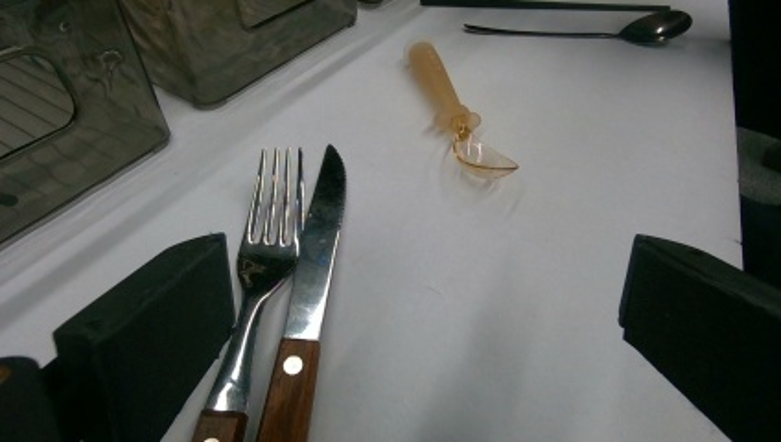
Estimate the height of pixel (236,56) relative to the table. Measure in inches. Approximately 0.9 in
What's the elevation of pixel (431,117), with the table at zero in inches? Approximately 0.0 in
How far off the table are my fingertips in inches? Approximately 1.8 in
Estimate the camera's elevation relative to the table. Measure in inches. Approximately 5.3 in
